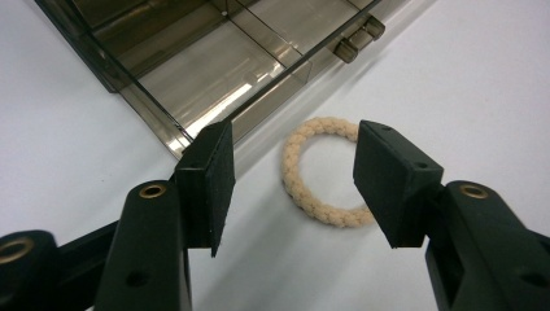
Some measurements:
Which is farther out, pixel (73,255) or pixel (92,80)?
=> Pixel (92,80).
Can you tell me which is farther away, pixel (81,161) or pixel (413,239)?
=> Pixel (81,161).
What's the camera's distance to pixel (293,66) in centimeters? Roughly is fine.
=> 13 centimetres.
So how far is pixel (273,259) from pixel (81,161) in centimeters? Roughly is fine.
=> 10 centimetres.
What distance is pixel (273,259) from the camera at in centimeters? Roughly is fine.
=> 12 centimetres.
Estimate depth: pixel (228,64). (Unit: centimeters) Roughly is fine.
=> 16 centimetres.
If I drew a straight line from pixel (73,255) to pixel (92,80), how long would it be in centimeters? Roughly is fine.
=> 13 centimetres.
